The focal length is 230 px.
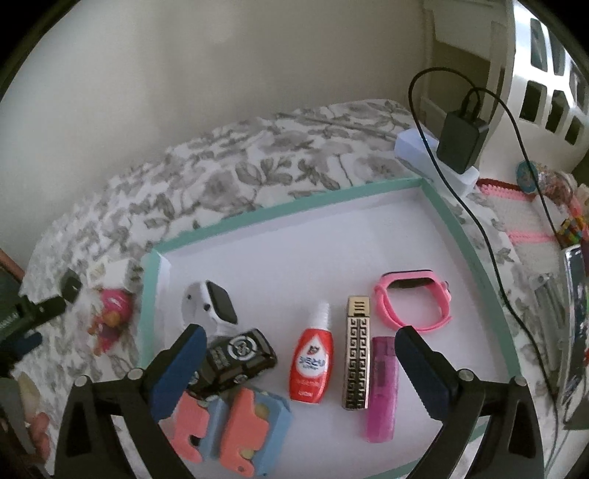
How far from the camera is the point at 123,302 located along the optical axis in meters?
0.19

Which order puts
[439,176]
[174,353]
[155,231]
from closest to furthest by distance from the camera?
[174,353], [439,176], [155,231]

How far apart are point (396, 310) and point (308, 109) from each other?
382 millimetres

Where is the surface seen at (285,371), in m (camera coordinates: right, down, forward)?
(-0.009, 0.083, 0.155)

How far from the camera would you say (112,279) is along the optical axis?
0.653 ft

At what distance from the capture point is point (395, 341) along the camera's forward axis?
0.336 ft

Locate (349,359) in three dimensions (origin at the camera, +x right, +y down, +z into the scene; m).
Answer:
(0.033, 0.064, 0.134)

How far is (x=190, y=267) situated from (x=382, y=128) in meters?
0.34

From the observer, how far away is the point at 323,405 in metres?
0.14

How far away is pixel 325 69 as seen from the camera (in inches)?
13.02

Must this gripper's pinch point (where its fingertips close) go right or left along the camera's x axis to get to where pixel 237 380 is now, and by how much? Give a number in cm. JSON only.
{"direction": "left", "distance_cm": 4.3}

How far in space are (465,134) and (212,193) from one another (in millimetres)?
302

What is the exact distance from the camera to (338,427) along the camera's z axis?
12.8 cm

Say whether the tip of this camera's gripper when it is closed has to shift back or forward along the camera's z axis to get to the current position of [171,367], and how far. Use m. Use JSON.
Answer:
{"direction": "back", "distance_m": 0.059}

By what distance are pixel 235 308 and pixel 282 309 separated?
0.04m

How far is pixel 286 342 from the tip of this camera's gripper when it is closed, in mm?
47

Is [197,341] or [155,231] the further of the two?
[155,231]

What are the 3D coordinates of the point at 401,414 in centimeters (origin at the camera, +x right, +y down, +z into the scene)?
(7.5, 11.3, 12.4)

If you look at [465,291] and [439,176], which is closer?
[465,291]

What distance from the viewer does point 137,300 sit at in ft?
0.69

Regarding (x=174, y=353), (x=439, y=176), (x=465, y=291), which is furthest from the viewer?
(x=439, y=176)

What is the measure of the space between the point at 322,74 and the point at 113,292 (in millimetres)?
502

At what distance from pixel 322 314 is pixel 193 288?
0.358 ft

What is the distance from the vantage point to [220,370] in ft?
0.42

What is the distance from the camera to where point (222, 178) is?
277mm

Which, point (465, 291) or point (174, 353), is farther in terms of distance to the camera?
point (465, 291)

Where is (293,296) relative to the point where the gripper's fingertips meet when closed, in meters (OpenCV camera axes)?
(-0.005, -0.006, 0.055)
